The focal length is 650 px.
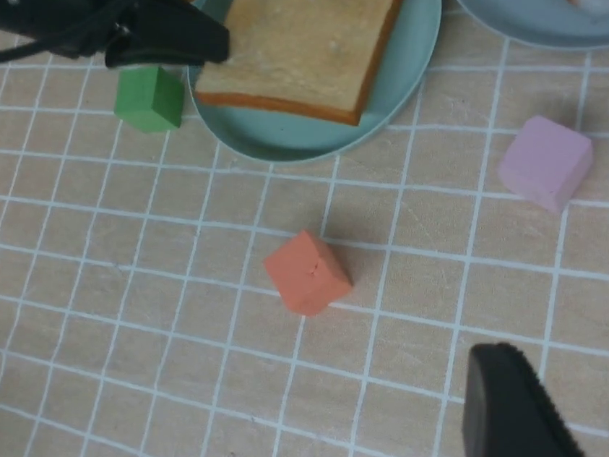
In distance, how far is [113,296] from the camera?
0.48m

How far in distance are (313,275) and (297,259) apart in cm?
1.5

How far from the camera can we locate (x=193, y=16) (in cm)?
42.4

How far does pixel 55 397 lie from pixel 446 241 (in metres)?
0.30

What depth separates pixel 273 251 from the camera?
1.430ft

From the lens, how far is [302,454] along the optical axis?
39.3 centimetres

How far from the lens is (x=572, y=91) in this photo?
38.2cm

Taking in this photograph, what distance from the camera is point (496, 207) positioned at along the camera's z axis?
15.09 inches

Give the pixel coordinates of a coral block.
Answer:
(308,272)

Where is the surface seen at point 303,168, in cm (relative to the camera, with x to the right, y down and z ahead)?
(0.0, -4.1, 44.3)

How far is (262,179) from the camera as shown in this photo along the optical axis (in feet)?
1.49

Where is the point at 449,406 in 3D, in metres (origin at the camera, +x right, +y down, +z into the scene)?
(0.081, 0.099, 0.366)

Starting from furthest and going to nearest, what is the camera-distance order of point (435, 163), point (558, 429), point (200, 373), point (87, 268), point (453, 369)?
1. point (87, 268)
2. point (200, 373)
3. point (435, 163)
4. point (453, 369)
5. point (558, 429)

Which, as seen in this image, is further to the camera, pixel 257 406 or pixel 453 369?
pixel 257 406

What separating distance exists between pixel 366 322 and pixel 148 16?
22.9 cm

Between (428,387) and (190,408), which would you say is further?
(190,408)

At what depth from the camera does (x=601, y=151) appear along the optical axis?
0.37m

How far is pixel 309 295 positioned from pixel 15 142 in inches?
13.01
